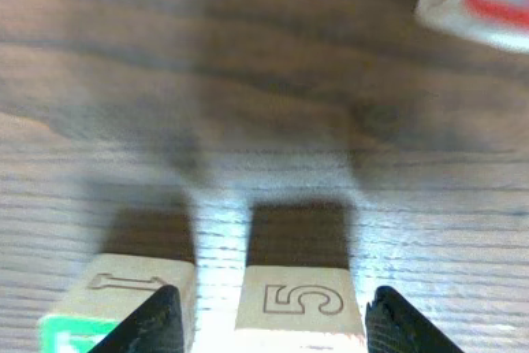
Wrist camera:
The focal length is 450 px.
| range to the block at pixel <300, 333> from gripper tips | 0.008 m |
